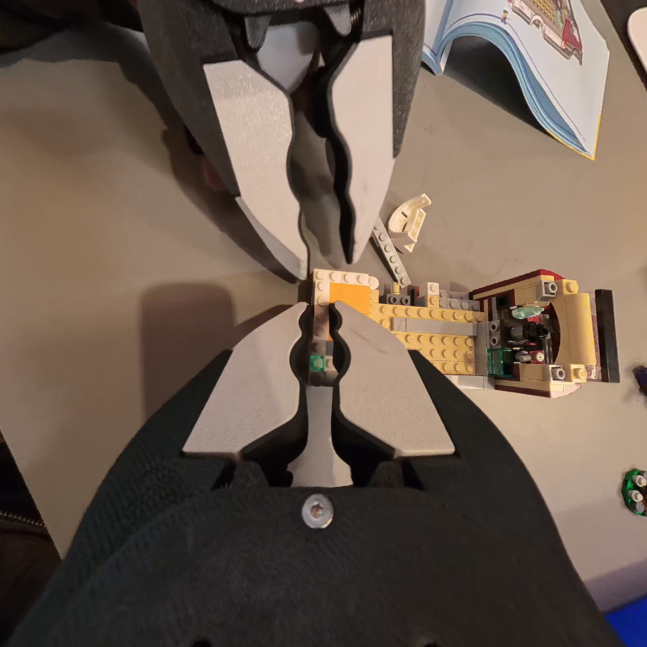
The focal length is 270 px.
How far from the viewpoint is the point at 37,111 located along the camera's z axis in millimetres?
151

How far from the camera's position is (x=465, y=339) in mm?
167

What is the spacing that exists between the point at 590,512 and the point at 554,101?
1.013 feet

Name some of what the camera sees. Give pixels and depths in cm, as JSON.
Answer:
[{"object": "open booklet", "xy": [525, 70], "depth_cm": 19.7}, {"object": "green tile", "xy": [317, 363], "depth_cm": 14.1}, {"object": "orange tile", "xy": [350, 292], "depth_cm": 15.2}]

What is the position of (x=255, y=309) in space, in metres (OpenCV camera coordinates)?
(-0.041, -0.009, 0.164)

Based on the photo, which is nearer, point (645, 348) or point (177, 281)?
point (177, 281)

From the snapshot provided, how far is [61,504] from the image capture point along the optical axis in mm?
133

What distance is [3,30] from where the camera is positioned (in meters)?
0.142

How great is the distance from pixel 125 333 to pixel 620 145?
16.89 inches

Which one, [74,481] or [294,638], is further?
[74,481]

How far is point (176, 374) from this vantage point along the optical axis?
0.151m

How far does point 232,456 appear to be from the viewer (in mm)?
63

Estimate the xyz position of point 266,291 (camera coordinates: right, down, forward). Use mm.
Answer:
(-35, -20, 167)

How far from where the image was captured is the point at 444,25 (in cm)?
21.0

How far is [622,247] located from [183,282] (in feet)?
1.152

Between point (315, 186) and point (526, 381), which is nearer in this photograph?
point (526, 381)

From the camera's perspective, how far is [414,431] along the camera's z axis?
0.223 feet

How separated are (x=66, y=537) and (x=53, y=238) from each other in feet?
0.497
